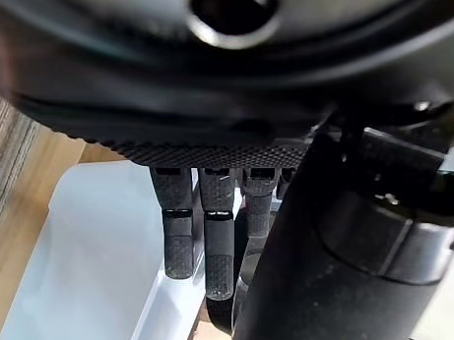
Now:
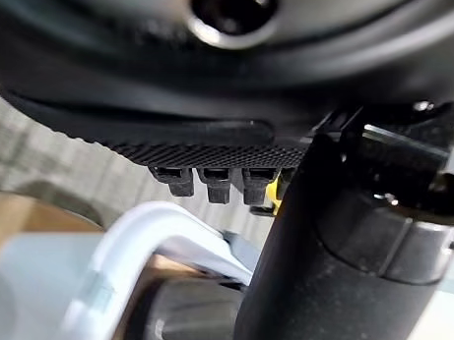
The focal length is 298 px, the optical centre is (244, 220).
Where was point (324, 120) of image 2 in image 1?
on the gripper
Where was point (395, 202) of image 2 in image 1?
on the gripper
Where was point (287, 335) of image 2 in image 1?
on the gripper
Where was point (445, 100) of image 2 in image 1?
on the gripper
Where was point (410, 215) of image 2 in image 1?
on the gripper
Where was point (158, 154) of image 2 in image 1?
on the gripper
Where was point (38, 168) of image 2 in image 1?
hidden
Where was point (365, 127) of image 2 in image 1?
on the gripper
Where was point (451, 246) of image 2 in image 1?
on the gripper
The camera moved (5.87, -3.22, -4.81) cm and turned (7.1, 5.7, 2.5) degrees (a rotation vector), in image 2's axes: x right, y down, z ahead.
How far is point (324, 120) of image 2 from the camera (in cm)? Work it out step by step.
Same point in image 1: it moves with the camera, so can't triangulate
Depth by eye: about 5.8 cm
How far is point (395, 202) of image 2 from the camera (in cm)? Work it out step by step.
Same point in image 1: it moves with the camera, so can't triangulate
Depth by eye: about 6.1 cm
